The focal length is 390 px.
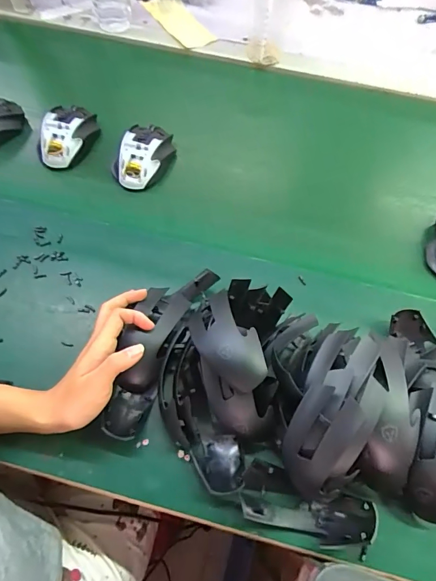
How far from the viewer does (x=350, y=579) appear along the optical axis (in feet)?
0.957

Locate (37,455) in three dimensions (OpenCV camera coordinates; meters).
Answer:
(-0.178, 0.162, 0.382)

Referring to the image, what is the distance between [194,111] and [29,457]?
560 mm

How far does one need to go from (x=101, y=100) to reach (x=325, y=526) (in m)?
0.684

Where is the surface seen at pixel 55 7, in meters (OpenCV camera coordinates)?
(-0.323, -0.563, 0.771)

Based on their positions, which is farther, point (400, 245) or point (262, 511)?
point (400, 245)

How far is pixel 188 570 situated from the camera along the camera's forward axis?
36.14 inches

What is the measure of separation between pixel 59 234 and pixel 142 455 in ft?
0.966

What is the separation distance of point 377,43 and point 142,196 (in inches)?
23.20

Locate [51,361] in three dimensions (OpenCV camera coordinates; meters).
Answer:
(-0.185, 0.078, 0.429)

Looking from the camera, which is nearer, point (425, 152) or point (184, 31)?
point (425, 152)

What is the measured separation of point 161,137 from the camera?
565mm

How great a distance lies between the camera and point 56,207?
0.534 meters

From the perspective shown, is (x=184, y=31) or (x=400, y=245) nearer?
(x=400, y=245)

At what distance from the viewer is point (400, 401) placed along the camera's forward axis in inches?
13.63

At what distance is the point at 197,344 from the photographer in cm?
36.9

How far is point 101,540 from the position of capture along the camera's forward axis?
494mm

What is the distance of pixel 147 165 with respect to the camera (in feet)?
1.790

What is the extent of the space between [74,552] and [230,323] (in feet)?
1.206

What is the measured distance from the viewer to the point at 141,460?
0.387 m

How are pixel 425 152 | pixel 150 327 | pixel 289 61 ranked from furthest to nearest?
pixel 289 61
pixel 425 152
pixel 150 327

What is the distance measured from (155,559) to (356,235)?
2.732 feet

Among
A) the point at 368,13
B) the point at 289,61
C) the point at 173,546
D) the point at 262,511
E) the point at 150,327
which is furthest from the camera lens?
the point at 173,546
